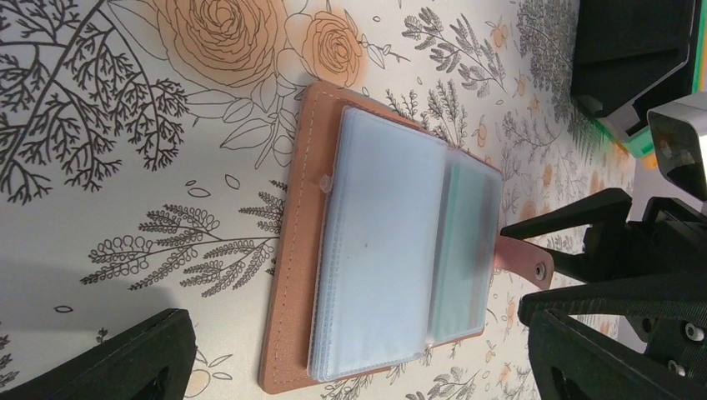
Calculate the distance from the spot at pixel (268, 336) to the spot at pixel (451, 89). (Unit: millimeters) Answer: Approximately 146 mm.
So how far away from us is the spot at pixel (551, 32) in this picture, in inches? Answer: I'd estimate 11.3 in.
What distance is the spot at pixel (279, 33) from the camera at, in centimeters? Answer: 11.3 cm from the camera.
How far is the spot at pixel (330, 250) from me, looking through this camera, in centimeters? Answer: Roughly 12.5 cm from the viewpoint.
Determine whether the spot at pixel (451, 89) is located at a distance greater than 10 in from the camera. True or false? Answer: false
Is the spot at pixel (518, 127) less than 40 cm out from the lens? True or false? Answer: true
